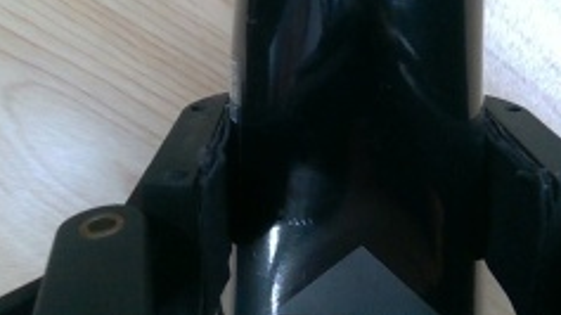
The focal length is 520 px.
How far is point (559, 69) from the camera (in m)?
0.127
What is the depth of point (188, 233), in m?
0.071
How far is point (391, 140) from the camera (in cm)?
7.6
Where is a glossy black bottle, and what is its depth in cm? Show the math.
Pixel: (358, 91)
Edges: (236, 102), (480, 105)
Apparent size = √((480 - 236)² + (105 - 102)²) = 244 px
True size ≈ 3.9 cm
Distance from the camera = focal length · true size / apparent size = 520 · 3.9 / 244 = 8.3 cm
